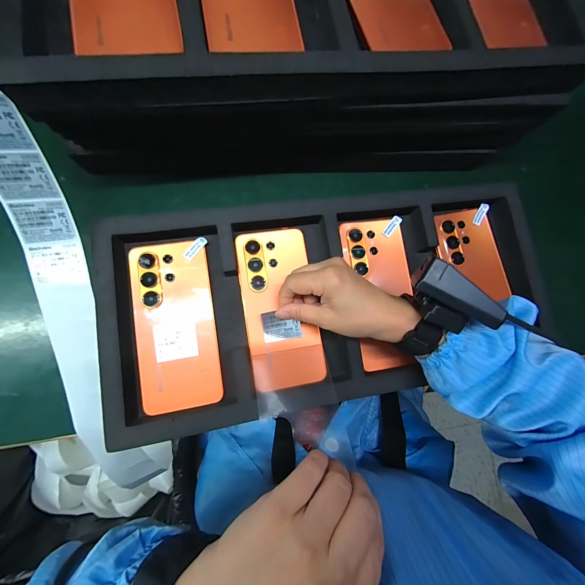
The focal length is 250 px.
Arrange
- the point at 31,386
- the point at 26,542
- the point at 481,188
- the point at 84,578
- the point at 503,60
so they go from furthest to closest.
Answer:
1. the point at 26,542
2. the point at 481,188
3. the point at 31,386
4. the point at 503,60
5. the point at 84,578

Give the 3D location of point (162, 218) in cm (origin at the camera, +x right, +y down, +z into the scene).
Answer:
(-13.8, -7.9, 26.6)

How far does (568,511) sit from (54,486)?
0.673m

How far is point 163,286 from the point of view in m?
0.262

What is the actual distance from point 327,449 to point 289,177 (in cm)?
36.5

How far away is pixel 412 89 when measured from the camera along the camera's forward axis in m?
0.222

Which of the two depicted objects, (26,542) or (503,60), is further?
(26,542)

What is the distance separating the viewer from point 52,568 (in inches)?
7.52

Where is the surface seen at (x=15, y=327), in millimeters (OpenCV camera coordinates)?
(-285, 36, 259)

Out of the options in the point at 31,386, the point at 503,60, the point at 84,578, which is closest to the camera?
the point at 84,578

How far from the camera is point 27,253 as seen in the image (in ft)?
0.744

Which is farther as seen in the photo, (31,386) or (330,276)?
(31,386)

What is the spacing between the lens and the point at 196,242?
10.70 inches

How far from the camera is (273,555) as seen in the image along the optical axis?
0.444 ft

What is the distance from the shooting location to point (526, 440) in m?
0.214

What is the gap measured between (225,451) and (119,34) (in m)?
0.481

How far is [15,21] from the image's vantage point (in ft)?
0.550

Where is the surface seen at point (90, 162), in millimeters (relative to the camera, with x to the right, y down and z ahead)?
(-214, -138, 267)

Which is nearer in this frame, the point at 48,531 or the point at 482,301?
the point at 482,301

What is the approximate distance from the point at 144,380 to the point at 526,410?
1.141ft

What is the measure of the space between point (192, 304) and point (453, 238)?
0.313 metres

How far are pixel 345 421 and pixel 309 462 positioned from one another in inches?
9.72

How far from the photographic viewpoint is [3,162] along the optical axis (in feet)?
0.648
